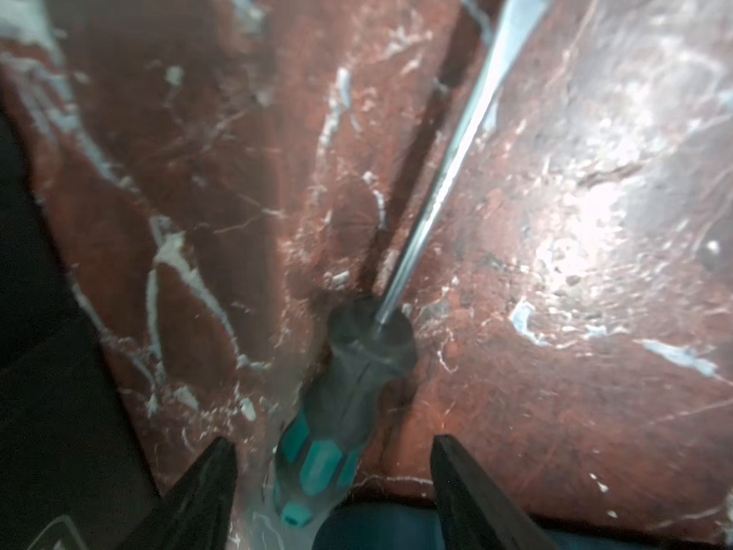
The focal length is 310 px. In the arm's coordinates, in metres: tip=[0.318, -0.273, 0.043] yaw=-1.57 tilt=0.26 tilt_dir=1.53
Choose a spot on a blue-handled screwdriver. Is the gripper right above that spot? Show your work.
Blue-handled screwdriver: at (323, 442)
Where the gripper would land: (333, 448)
Gap right in the image: about -0.003 m
Gap up in the image: about 0.001 m
Image right, in the arm's axes = (cos(yaw), sin(yaw)) = (cos(-1.57), sin(-1.57)) = (0.001, -1.000)
Image up, in the arm's axes = (-sin(yaw), cos(yaw)) = (1.000, 0.001)
Move = gap right * image right + gap up * image up = -0.003 * (0.001, -1.000) + 0.001 * (1.000, 0.001) = (0.001, 0.003) m
Target = tip + move = (0.318, -0.273) + (0.001, 0.003) = (0.319, -0.270) m
Length of the move = sqrt(0.001^2 + 0.003^2) = 0.003 m
Lined up (within 0.02 m)? 0.003 < 0.02, so yes
